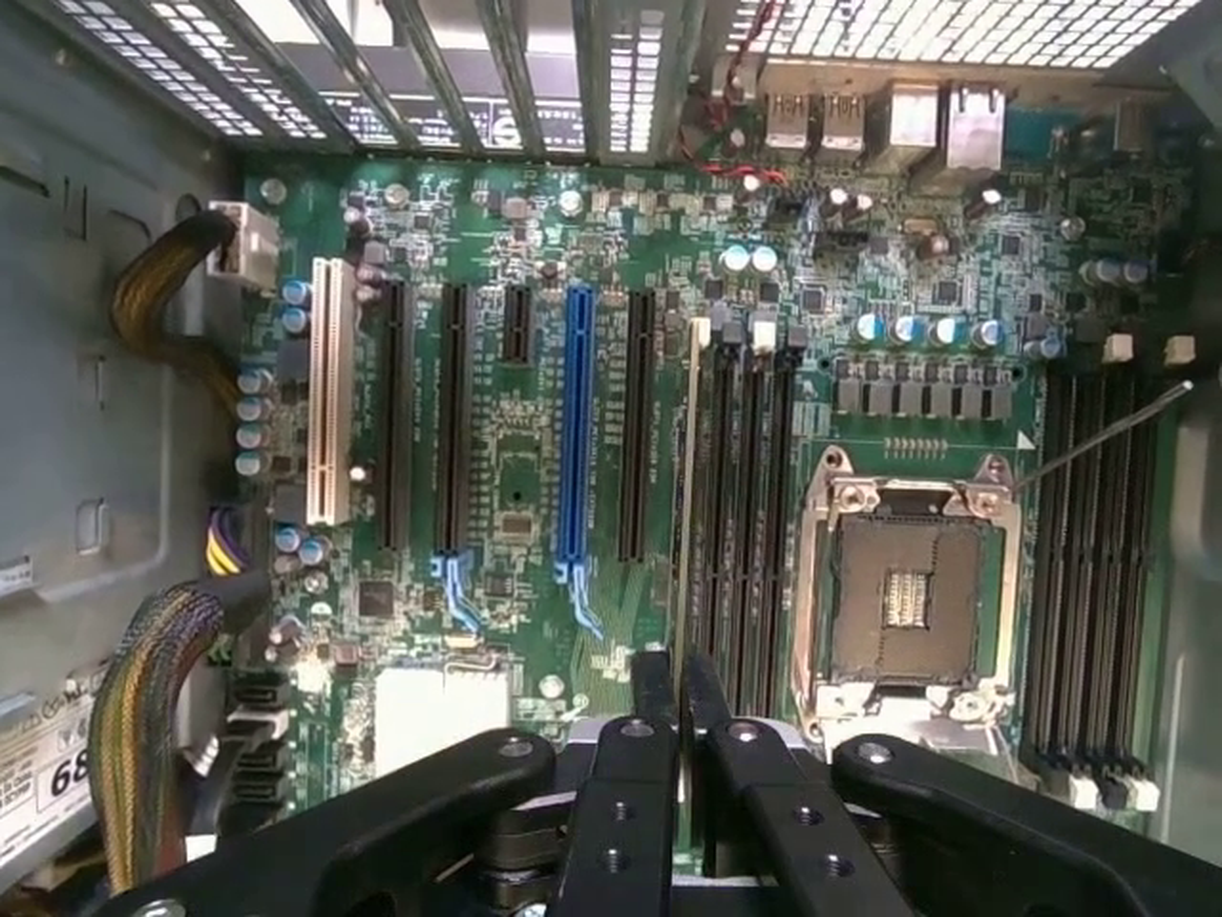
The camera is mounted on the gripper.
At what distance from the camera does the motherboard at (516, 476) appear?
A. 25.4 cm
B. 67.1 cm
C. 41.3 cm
A
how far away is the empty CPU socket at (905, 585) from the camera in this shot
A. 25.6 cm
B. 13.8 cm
A
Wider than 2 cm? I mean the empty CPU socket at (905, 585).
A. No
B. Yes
B
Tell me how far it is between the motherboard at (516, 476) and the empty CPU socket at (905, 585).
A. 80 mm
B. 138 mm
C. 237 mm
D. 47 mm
B
